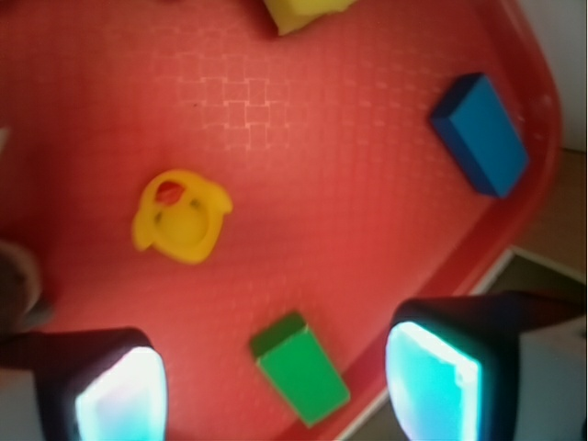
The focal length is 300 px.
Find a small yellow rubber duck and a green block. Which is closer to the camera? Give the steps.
Small yellow rubber duck: pixel (181, 218), depth: about 10.2 cm
Green block: pixel (302, 368), depth: about 14.7 cm
Depths: 10.2 < 14.7
Answer: small yellow rubber duck
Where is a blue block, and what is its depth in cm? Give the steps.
Position in the image: (480, 135)
Endpoints: (451, 154), (511, 121)
Apparent size = sqrt((511 - 451)^2 + (154 - 121)^2) = 68 px
True size: about 3.4 cm
Distance from the camera = focal length * true size / apparent size = 300 * 3.4 / 68 = 15.0 cm
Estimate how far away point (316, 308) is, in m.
0.155
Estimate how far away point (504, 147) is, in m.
0.145
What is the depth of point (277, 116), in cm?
12.1
